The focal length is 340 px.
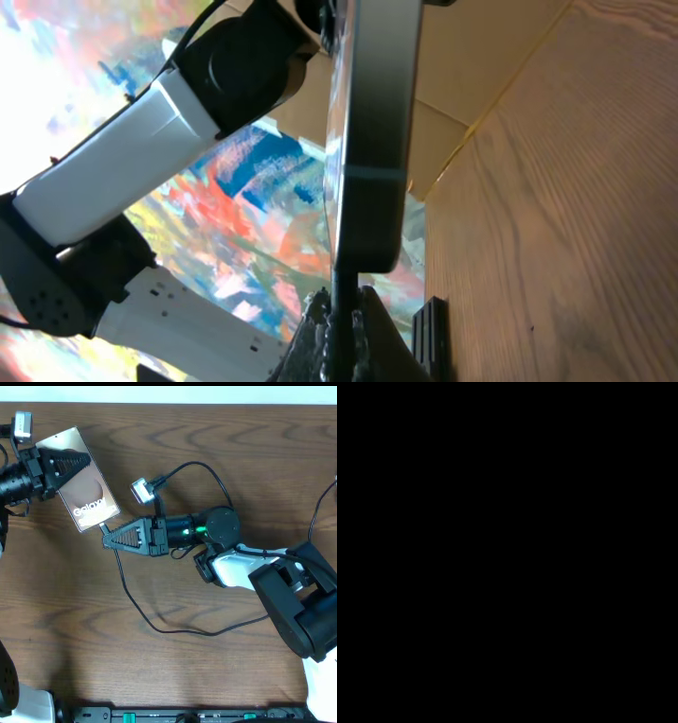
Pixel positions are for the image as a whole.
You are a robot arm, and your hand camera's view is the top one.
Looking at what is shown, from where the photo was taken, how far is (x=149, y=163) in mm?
233

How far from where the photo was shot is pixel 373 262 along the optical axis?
6.6 centimetres

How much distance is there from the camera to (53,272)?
0.26 metres

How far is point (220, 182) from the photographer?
100.7 centimetres

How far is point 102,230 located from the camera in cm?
30.7

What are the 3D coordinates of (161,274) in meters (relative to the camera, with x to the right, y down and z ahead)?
(-0.172, 0.084, 0.339)

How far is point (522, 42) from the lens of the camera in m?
0.61

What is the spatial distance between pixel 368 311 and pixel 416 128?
0.72m

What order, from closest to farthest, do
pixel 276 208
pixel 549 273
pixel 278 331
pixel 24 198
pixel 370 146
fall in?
pixel 370 146 → pixel 24 198 → pixel 549 273 → pixel 276 208 → pixel 278 331

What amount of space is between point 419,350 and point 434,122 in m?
0.46

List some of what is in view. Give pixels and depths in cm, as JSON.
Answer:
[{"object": "charger", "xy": [341, 288], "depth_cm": 7.4}]

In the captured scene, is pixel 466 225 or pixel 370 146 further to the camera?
pixel 466 225

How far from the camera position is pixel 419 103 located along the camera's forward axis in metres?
0.72

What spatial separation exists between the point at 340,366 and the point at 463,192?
1.996ft

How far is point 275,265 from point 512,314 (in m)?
0.86

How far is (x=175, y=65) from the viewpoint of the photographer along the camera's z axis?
205 millimetres

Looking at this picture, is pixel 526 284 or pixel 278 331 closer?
pixel 526 284

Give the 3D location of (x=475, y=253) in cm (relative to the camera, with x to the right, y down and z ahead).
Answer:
(19.7, 8.9, 48.1)
